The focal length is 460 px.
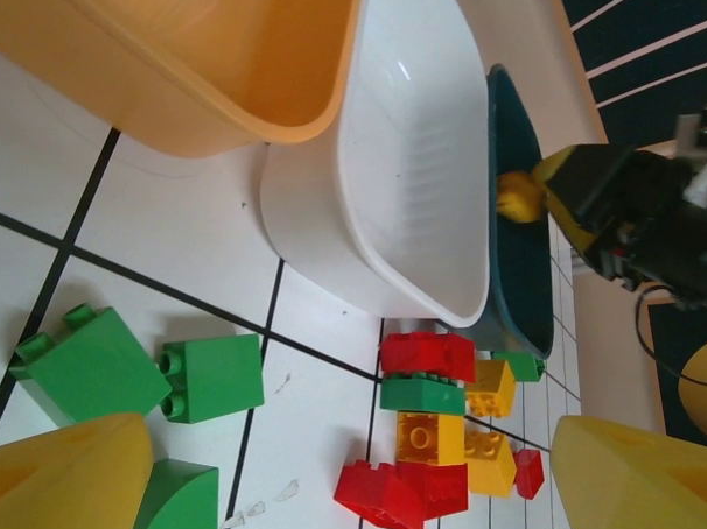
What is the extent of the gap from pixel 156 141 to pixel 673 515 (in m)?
0.184

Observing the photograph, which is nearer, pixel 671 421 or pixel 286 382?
pixel 286 382

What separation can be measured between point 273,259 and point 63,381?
0.390 ft

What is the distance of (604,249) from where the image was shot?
33.8 cm

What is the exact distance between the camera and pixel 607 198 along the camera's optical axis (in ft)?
1.035

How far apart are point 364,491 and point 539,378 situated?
0.876ft

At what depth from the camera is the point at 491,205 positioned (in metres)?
0.327

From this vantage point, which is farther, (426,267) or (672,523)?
(426,267)

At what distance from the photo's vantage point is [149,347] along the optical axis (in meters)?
0.178

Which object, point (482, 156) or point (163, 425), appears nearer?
point (163, 425)

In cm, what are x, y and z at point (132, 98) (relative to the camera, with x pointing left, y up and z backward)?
(7.3, 5.5, -15.1)

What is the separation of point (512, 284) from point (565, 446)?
0.388 m

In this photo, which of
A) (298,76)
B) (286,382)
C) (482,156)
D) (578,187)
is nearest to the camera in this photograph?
(298,76)

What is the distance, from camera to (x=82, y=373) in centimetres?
14.3

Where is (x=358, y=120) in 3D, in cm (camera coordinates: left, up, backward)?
(-0.4, 10.1, -32.6)

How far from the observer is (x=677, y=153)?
33.3 centimetres

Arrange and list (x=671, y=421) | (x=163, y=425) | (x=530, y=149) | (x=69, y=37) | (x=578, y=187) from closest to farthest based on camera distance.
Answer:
(x=69, y=37) → (x=163, y=425) → (x=578, y=187) → (x=530, y=149) → (x=671, y=421)

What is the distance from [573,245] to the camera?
1.238 ft

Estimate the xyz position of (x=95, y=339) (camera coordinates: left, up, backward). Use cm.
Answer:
(8.4, -2.5, -14.8)

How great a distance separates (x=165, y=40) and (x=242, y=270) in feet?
0.357

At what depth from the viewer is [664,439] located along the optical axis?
0.079m

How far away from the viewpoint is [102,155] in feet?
0.573

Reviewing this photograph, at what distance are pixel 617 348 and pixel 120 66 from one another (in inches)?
34.71
